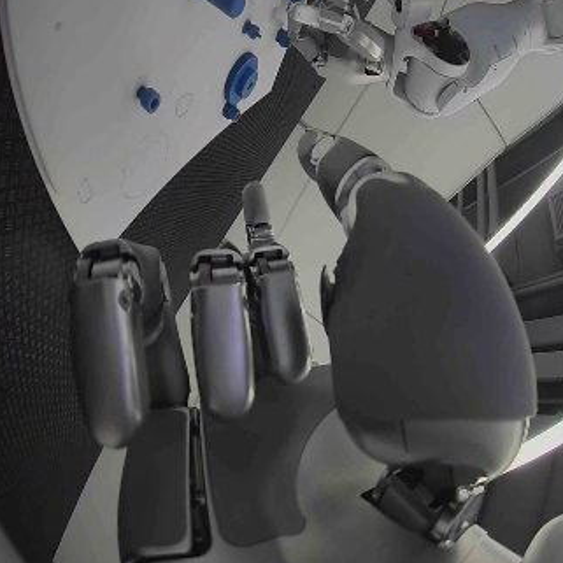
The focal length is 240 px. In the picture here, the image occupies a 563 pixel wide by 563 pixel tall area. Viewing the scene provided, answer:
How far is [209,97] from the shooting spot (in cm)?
24.3

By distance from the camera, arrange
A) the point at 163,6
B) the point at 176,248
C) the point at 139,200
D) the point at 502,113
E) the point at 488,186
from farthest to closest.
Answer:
1. the point at 488,186
2. the point at 502,113
3. the point at 176,248
4. the point at 139,200
5. the point at 163,6

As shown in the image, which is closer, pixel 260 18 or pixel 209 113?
pixel 260 18

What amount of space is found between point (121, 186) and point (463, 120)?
170.8 cm

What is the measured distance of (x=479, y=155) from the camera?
3.642ft

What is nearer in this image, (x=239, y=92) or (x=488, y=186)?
(x=239, y=92)

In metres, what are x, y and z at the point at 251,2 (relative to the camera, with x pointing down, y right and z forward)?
(-0.229, -0.043, 0.176)

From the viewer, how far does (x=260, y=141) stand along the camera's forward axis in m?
0.630

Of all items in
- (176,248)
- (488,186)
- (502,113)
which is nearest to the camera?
(176,248)

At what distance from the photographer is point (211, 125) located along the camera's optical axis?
0.293 metres

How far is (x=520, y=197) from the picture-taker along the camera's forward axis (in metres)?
1.797

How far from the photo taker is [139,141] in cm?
17.8

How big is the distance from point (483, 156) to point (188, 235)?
5.739 feet

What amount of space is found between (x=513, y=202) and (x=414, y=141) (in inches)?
76.25

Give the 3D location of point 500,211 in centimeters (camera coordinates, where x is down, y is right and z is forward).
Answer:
(-57.3, 260.6, 197.7)

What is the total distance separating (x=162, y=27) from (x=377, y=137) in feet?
5.446

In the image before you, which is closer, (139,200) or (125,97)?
(125,97)

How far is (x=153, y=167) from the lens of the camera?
0.225 metres

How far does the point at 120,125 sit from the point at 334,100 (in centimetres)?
164.4

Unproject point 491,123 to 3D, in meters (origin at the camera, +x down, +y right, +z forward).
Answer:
(-0.756, 1.313, 0.946)

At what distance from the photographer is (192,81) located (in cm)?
19.3

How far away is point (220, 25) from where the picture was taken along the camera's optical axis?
16.8cm

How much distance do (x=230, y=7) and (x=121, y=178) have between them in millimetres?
150
